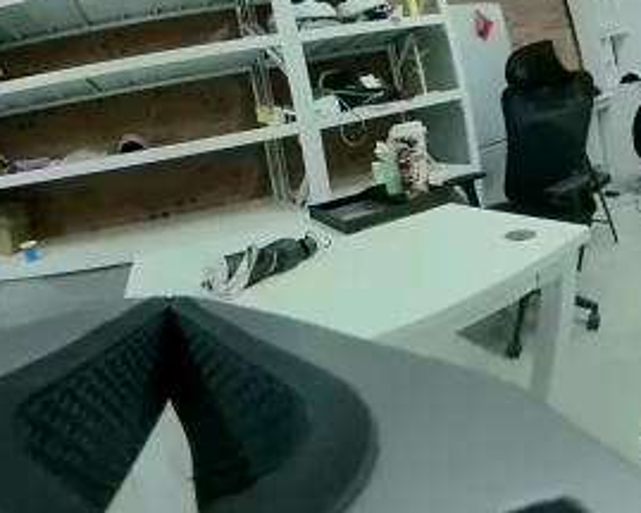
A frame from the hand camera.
Question: Give the depth of the point at (44, 120) relative to the camera. [m] Answer in a sentence.
Answer: From the viewpoint of this photo, the point at (44, 120) is 1.56m away.

Question: Please determine whether the point at (353, 87) is closer to the camera than the point at (291, 141). True or false?
Answer: True.

Question: Is the point at (41, 34) or the point at (411, 199) the nearer one? Answer in a sentence.
Answer: Between the point at (41, 34) and the point at (411, 199), the one closer to the camera is the point at (411, 199).

Question: Does the point at (377, 170) or the point at (356, 313) sit farther from the camera? Answer in a sentence.
Answer: Comparing the point at (377, 170) with the point at (356, 313), the object at greater depth is the point at (377, 170).

